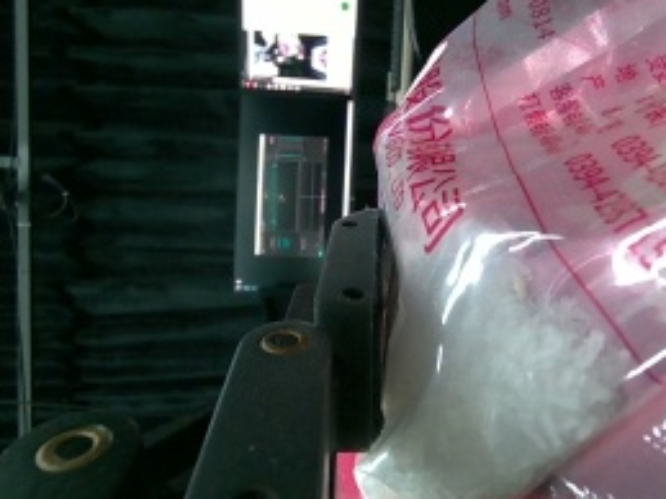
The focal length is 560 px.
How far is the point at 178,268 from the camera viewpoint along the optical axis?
231.4 centimetres

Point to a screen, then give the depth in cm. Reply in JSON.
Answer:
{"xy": [297, 16], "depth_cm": 191.6}

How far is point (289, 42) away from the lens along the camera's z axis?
1927mm

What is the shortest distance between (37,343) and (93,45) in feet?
3.944

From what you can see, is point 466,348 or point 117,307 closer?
point 466,348

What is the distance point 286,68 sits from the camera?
193.0cm

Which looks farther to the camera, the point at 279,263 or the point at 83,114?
the point at 83,114

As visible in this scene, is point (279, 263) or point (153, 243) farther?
point (153, 243)

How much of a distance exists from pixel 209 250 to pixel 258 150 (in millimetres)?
589

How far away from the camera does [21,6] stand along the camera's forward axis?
226.7cm

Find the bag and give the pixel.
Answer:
(651,209)

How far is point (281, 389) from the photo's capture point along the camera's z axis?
0.070m

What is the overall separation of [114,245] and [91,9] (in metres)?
0.903

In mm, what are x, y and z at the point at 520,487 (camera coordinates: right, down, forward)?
(25, 32, 71)

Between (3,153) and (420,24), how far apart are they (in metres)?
1.798

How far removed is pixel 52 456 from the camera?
0.064 meters

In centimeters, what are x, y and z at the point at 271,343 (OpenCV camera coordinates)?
(-0.9, 1.4, 8.3)

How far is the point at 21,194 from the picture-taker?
7.649ft

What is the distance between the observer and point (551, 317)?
0.231 ft
